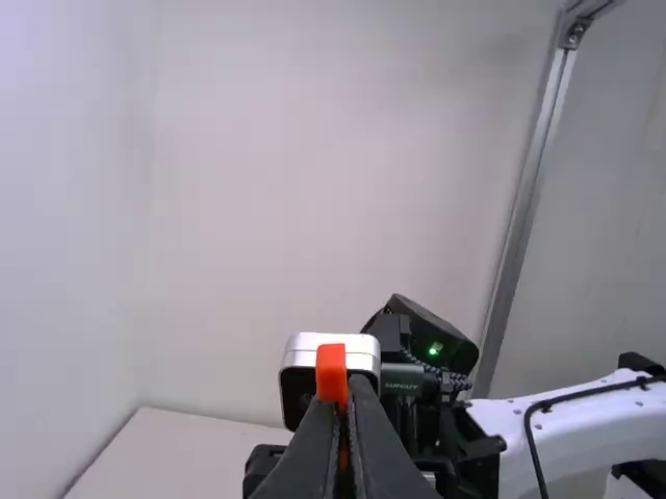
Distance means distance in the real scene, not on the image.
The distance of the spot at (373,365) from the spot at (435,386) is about 12.2 centimeters.
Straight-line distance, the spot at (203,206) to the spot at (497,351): 72.7 centimeters.
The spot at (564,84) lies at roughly 77.1 centimeters from the camera.
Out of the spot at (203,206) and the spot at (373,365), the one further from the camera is the spot at (203,206).
